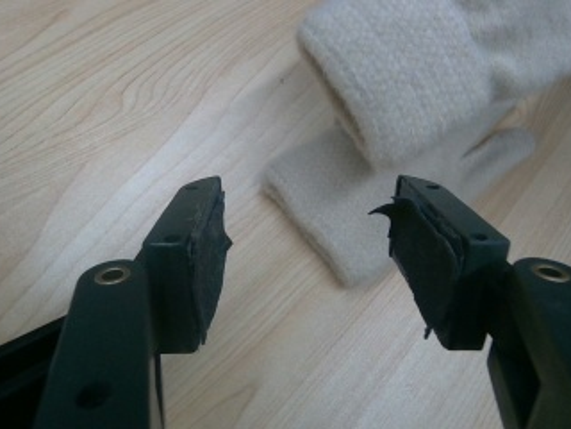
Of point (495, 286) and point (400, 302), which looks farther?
point (400, 302)

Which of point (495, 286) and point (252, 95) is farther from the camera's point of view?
point (252, 95)

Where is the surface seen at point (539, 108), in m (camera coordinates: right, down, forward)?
(0.182, -0.076, 0.275)

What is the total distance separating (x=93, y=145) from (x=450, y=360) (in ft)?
0.674

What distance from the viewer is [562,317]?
0.202 ft

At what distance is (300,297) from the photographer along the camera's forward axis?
0.600 ft

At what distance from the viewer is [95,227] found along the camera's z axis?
178mm

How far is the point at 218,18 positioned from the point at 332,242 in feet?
0.552

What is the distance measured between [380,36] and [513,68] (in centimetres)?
6.5

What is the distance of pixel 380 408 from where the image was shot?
16.8cm

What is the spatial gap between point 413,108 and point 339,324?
101 millimetres

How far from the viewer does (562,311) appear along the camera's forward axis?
0.205 feet

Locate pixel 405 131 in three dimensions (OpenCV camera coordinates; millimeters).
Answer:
(51, -35, 163)

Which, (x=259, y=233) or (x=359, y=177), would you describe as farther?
(x=359, y=177)

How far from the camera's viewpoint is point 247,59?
241mm

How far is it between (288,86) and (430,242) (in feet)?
0.570

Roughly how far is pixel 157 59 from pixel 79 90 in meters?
0.048

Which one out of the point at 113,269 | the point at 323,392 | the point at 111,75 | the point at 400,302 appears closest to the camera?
the point at 113,269

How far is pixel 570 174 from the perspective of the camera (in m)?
0.252

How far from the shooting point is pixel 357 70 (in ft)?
0.503

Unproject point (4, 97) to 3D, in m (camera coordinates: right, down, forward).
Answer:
(-0.146, -0.061, 0.197)

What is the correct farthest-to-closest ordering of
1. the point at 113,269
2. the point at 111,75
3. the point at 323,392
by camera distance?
the point at 111,75
the point at 323,392
the point at 113,269

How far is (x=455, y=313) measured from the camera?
0.268 feet
